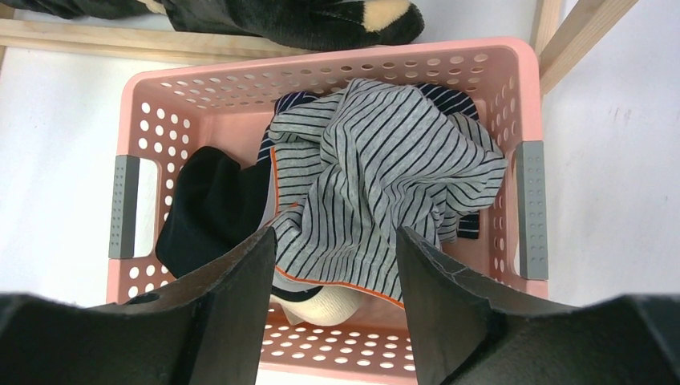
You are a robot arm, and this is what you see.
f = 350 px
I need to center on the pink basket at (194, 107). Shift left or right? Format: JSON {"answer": "left"}
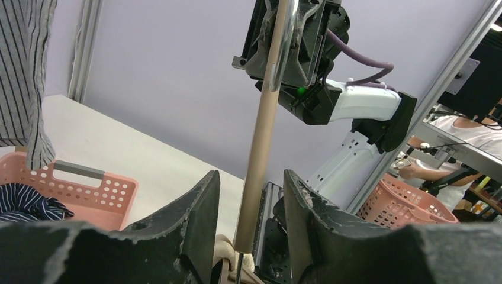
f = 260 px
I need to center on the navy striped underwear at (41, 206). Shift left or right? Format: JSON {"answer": "left"}
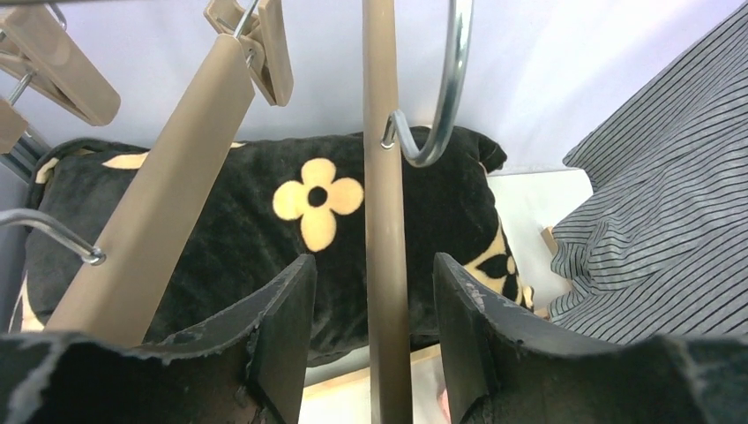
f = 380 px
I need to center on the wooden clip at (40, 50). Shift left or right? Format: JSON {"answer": "left"}
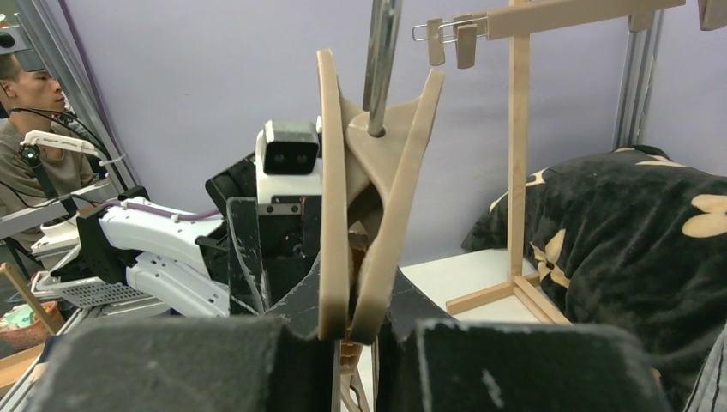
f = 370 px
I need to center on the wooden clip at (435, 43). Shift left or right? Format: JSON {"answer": "right"}
